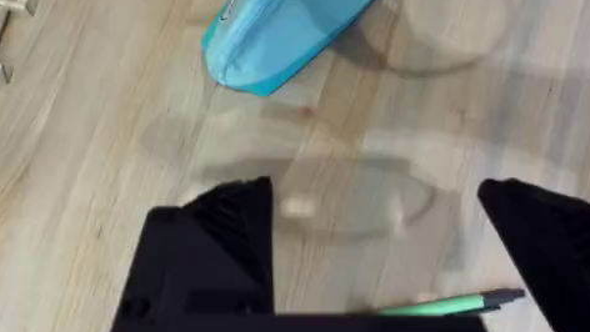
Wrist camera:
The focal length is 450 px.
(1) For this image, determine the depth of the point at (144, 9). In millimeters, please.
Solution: Approximately 407 millimeters.
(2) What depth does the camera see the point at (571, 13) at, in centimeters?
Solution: Approximately 39.9 centimeters.
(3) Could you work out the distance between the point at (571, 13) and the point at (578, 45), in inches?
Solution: Approximately 1.2 inches.
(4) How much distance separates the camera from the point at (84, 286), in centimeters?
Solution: Approximately 38.1 centimeters.
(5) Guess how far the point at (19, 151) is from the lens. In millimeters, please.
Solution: Approximately 395 millimeters.
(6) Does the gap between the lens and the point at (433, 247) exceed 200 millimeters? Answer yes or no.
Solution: Yes.
